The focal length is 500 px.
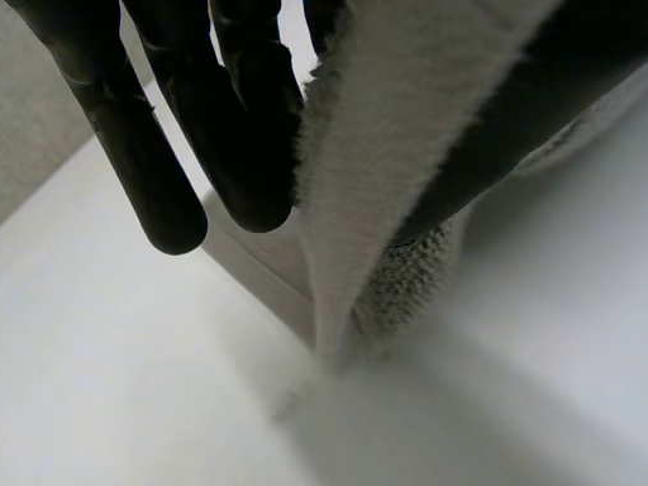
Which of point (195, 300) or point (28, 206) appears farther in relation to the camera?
point (28, 206)

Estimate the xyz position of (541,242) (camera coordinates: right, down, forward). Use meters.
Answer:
(0.094, 0.000, 0.215)

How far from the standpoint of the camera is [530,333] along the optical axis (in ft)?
0.634

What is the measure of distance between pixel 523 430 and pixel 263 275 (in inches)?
6.57

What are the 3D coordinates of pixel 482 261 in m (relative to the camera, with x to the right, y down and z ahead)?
(0.071, 0.008, 0.224)

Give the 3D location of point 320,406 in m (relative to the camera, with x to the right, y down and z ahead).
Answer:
(-0.001, 0.073, 0.221)

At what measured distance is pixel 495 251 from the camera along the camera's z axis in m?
0.224

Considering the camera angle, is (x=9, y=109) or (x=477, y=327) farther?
(x=9, y=109)

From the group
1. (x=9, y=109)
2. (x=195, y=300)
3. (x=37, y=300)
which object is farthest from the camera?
(x=9, y=109)

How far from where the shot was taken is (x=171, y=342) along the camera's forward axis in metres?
0.303

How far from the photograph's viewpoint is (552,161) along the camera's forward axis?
23.9 centimetres

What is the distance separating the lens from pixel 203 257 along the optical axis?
13.41 inches

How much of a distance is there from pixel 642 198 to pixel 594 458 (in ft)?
0.356

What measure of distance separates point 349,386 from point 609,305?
0.108 meters

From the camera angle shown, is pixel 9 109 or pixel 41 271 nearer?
pixel 41 271

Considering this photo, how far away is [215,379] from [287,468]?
0.073 m

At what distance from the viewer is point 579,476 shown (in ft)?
0.518

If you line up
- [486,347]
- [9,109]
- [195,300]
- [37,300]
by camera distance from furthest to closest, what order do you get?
[9,109] → [37,300] → [195,300] → [486,347]

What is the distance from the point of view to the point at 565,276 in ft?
0.657

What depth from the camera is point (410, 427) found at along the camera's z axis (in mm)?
195

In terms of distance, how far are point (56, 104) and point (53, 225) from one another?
0.200m

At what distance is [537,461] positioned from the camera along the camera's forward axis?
166mm

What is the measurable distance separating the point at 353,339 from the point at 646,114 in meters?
0.171
